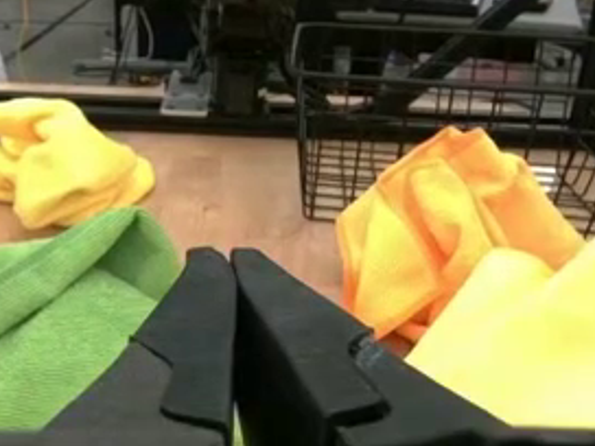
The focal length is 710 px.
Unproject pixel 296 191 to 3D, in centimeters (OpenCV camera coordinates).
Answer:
(-0.3, -2.8, 63.9)

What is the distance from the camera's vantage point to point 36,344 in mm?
321

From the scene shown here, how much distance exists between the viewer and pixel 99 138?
0.525 m

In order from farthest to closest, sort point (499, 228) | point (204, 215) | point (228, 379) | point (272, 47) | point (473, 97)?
point (473, 97) → point (272, 47) → point (204, 215) → point (499, 228) → point (228, 379)

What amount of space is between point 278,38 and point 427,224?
36.4 cm

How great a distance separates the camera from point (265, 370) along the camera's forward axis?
0.269ft

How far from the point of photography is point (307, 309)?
85 mm

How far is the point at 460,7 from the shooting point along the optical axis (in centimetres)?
116.9

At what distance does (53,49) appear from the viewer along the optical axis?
497.0 cm

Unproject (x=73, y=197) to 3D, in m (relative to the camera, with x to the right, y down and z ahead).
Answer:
(-0.163, -0.018, 0.499)

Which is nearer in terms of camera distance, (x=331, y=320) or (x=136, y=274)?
(x=331, y=320)

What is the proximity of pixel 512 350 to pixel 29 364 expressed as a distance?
22.8 centimetres

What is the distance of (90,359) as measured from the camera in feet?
1.073

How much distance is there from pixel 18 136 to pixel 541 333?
1.293ft

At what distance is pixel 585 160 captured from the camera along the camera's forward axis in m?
0.787

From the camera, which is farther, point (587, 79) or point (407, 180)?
point (587, 79)

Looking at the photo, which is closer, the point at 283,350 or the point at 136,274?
the point at 283,350

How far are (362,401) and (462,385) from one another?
0.992ft

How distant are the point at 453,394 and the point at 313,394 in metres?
0.012

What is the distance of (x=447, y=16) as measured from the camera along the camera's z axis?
1174 mm

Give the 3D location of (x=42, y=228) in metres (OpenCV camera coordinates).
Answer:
(-0.195, 0.005, 0.522)

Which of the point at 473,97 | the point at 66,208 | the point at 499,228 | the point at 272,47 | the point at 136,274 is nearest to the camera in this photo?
the point at 136,274
